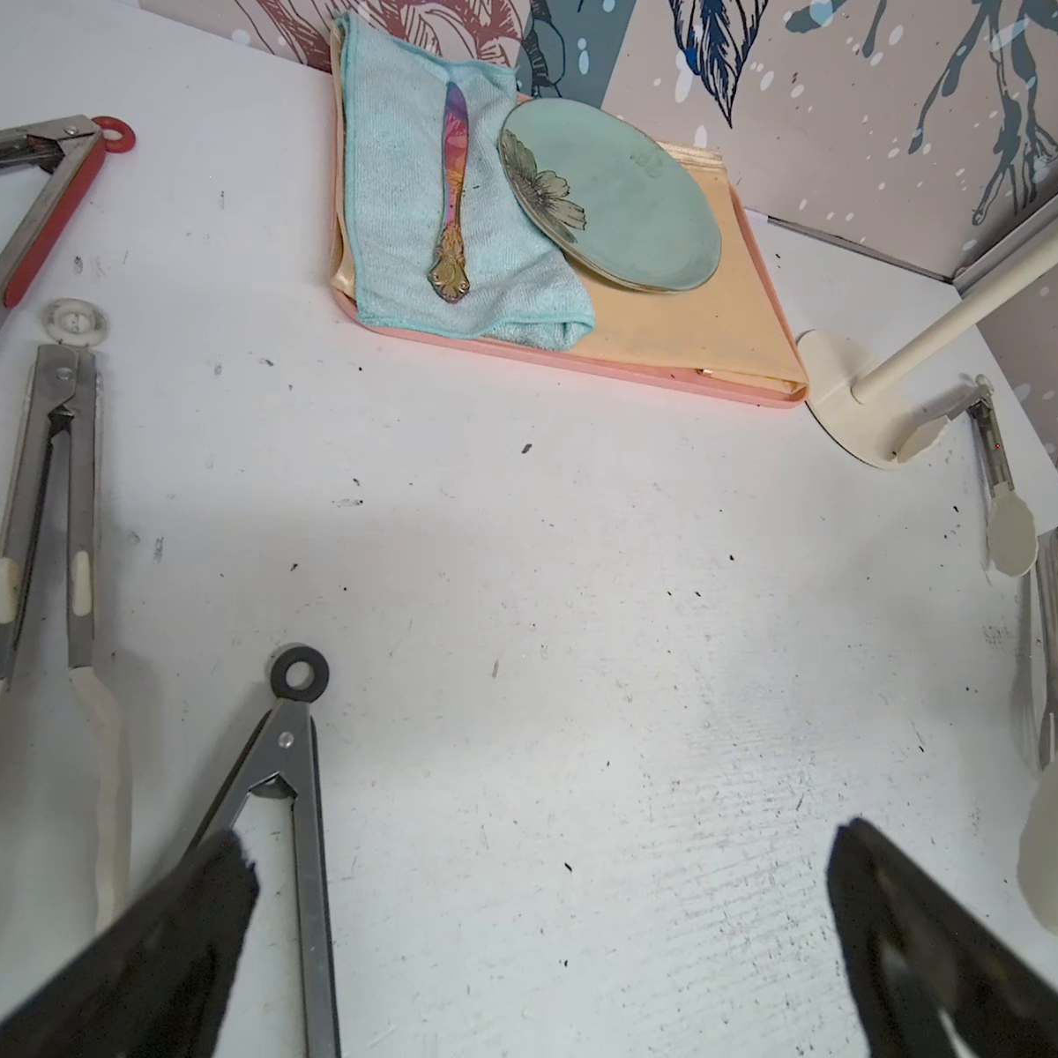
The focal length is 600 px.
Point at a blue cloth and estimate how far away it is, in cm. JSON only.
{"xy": [525, 302], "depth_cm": 36.0}
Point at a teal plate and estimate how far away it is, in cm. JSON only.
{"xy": [601, 189], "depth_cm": 49.4}
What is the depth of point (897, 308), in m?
0.656
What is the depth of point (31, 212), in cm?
27.8
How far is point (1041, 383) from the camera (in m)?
0.724
